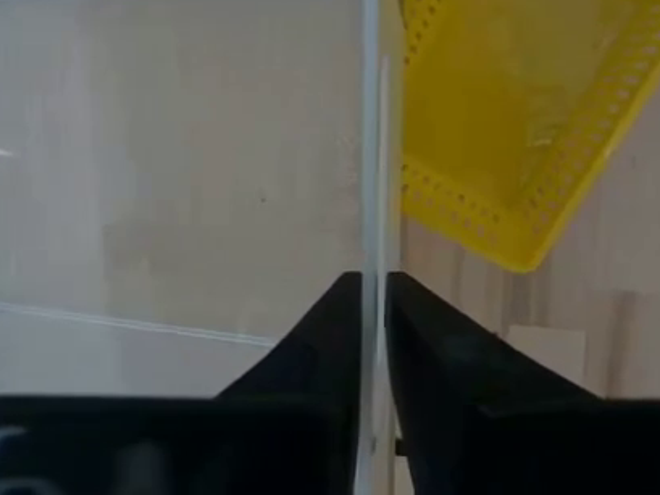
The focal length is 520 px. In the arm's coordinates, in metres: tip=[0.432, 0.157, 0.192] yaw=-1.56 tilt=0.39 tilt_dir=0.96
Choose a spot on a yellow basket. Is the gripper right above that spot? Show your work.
Yellow basket: pixel (555, 0)
Spot straight below the gripper: (464, 204)
Offset right in the image: about 0.042 m
Offset up in the image: about 0.104 m
Image right, in the arm's axes = (cos(yaw), sin(yaw)) = (cos(-1.56), sin(-1.56)) = (0.011, -1.000)
Image up, in the arm's axes = (-sin(yaw), cos(yaw)) = (1.000, 0.011)
Move = offset right * image right + offset up * image up = 0.042 * (0.011, -1.000) + 0.104 * (1.000, 0.011) = (0.104, -0.041) m
Target = tip + move = (0.432, 0.157) + (0.104, -0.041) = (0.536, 0.116) m
Distance to move = sqrt(0.104^2 + (-0.041)^2) = 0.112 m
Lined up (within 0.02 m)? 0.112 >= 0.02, so no
